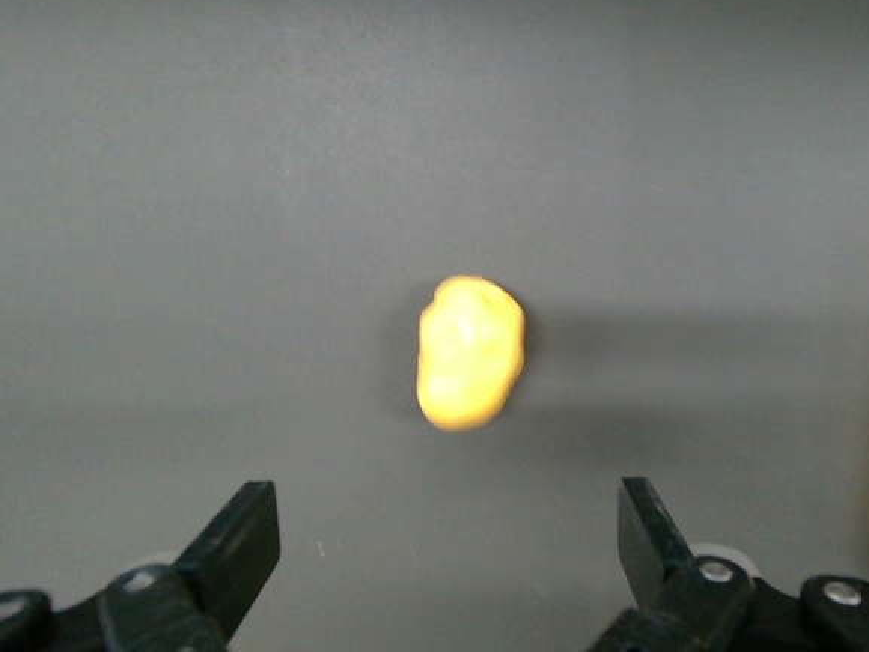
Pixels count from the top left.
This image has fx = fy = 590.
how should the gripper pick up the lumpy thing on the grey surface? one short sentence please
close the jaws gently around its left and right sides, since it's rounded and could slip.
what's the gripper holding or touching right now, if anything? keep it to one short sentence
it isn't holding anything.
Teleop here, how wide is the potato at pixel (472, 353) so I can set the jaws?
~6.4 cm
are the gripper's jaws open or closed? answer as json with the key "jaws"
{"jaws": "open"}
